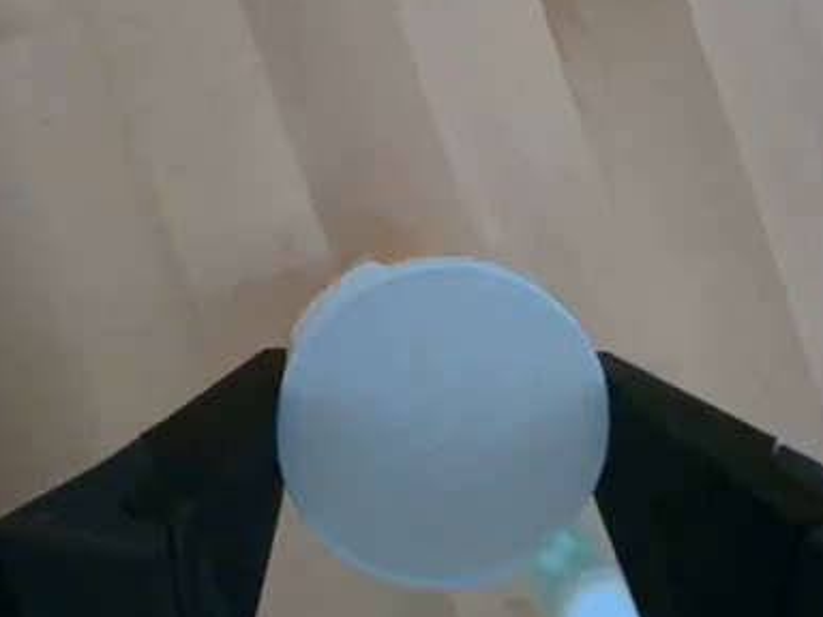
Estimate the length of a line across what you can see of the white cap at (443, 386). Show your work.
True span ≈ 4.5 cm
Endpoints: (443, 260), (443, 588)
Apparent span = 588 − 260 = 328 px
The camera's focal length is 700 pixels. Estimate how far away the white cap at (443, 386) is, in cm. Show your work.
Distance from the camera = focal length × true span / apparent span = 700 × 4.5 / 328 = 9.6 cm
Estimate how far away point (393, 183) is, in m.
0.230
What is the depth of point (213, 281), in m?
0.229
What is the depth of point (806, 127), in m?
0.236
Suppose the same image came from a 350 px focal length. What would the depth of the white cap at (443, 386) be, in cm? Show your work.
Distance from the camera = focal length × true span / apparent span = 350 × 4.5 / 328 = 4.8 cm
